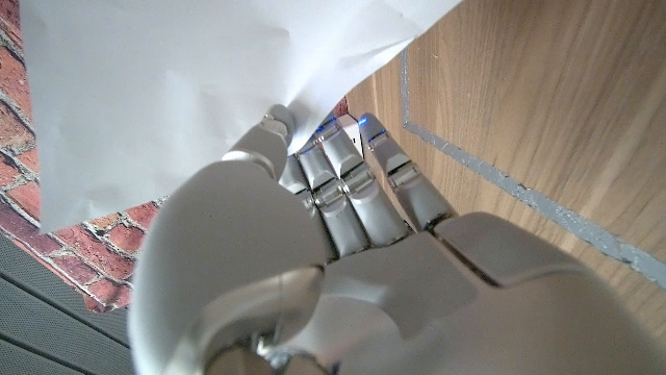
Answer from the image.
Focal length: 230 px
<question>depth from camera for the point at (580,95)
(Unit: inches)</question>
<answer>Approx. 6.4 in</answer>
<question>Out of the point at (599,160) and the point at (564,208), which is closer in?</question>
<answer>The point at (599,160)</answer>
<question>How much more distant from the viewpoint is the point at (444,154) than the point at (554,183), in inches?</question>
<answer>Approx. 4.7 in</answer>
<question>If you stretched a string from the point at (444,154) straight to the point at (599,160), how long would it be, in inches?</question>
<answer>Approx. 6.3 in</answer>
<question>camera to the point at (70,238) distance pls
(Unit: inches)</question>
<answer>Approx. 20.8 in</answer>
<question>Tell me the distance from the viewpoint to the point at (515,178). (Unit: inches)</question>
<answer>Approx. 9.1 in</answer>
